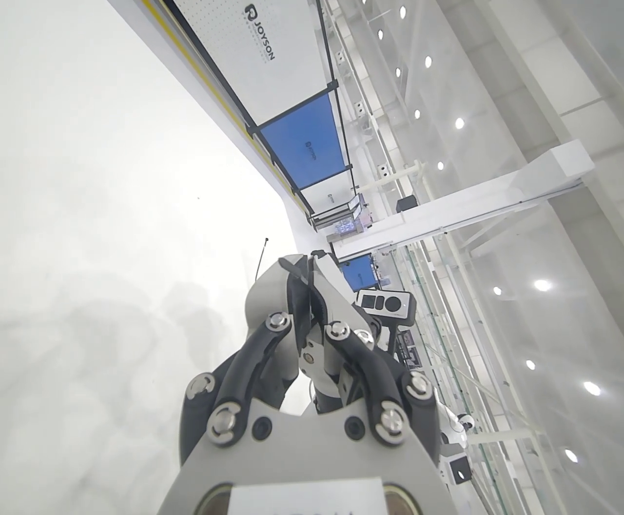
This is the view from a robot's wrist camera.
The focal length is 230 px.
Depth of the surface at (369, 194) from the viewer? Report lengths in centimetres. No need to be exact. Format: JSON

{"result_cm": 500}

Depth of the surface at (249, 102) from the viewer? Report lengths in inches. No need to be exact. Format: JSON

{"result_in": 76}

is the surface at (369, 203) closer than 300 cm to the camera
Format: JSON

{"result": false}

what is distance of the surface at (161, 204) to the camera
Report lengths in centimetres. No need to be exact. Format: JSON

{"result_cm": 25}

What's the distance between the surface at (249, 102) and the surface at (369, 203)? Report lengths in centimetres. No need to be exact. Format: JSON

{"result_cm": 358}

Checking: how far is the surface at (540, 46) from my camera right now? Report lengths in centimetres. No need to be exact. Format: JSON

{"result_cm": 213}

